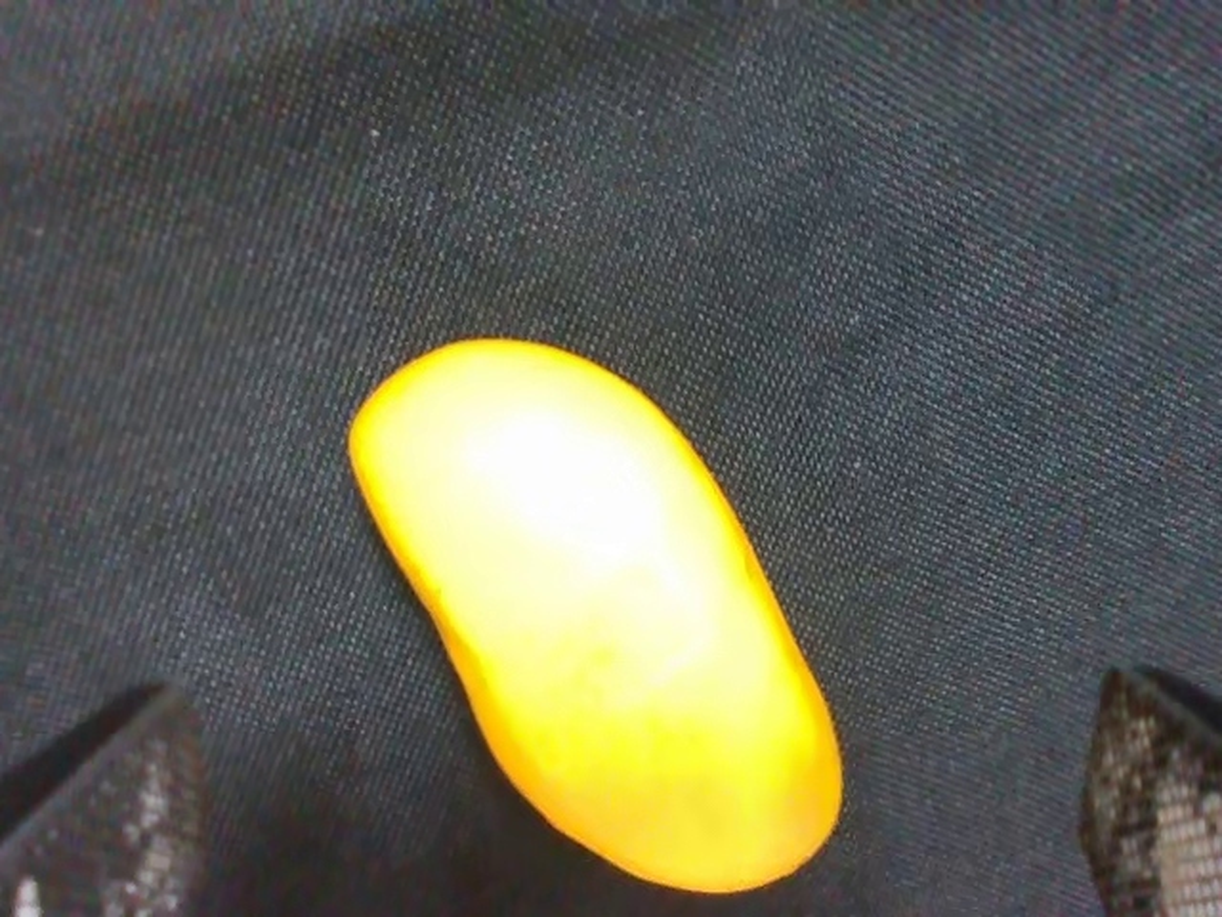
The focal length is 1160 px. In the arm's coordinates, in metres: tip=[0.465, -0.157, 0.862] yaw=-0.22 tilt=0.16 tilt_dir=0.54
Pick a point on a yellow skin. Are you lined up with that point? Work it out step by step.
Yellow skin: pixel (569, 545)
Spot straight below the gripper: (564, 515)
Error right in the picture ≈ 0.000 m
Error up in the picture ≈ -0.005 m
Picture right, in the arm's axes = (cos(yaw), sin(yaw)) = (cos(-0.22), sin(-0.22)) = (0.976, -0.218)
Picture up, in the arm's axes = (-sin(yaw), cos(yaw)) = (0.218, 0.976)
Move = error right × picture right + error up × picture up = 0.000 × (0.976, -0.218) + (-0.005) × (0.218, 0.976) = (-0.001, -0.005) m
Goal = tip + move = (0.465, -0.157) + (-0.001, -0.005) = (0.464, -0.162) m
Distance to move = √((-0.001)² + (-0.005)²) = 0.005 m
Lined up (within 0.02 m)? 0.005 < 0.02, so yes
